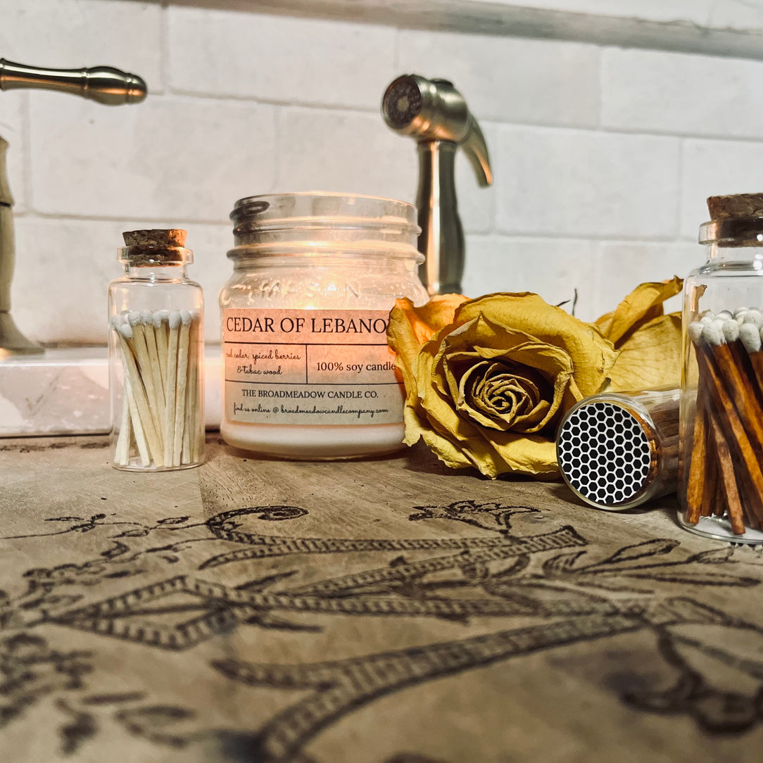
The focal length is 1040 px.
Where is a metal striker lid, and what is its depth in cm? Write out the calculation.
Pixel: (606, 454)
Edge pixels: (578, 403), (633, 506)
Apparent size = sqrt((633 - 578)**2 + (506 - 403)**2) = 117 px
Actual size ~ 3.0 cm
Depth = focal length * actual size / apparent size = 1040 * 3.0 / 117 = 26.7 cm
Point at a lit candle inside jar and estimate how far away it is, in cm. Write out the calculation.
Pixel: (316, 324)
Edge pixels: (302, 458), (330, 196)
Apparent size = sqrt((330 - 302)**2 + (458 - 196)**2) = 263 px
Actual size ~ 8.1 cm
Depth = focal length * actual size / apparent size = 1040 * 8.1 / 263 = 32.0 cm
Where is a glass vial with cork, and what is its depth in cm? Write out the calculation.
Pixel: (751, 374)
Edge pixels: (745, 543), (757, 194)
Apparent size = sqrt((757 - 745)**2 + (543 - 194)**2) = 349 px
Actual size ~ 8.0 cm
Depth = focal length * actual size / apparent size = 1040 * 8.0 / 349 = 23.8 cm
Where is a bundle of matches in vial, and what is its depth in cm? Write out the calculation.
Pixel: (749, 420)
Edge pixels: (745, 532), (751, 308)
Apparent size = sqrt((751 - 745)**2 + (532 - 308)**2) = 224 px
Actual size ~ 5.1 cm
Depth = focal length * actual size / apparent size = 1040 * 5.1 / 224 = 23.7 cm
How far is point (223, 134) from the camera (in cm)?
44.3
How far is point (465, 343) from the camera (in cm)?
29.4
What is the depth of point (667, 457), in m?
0.261
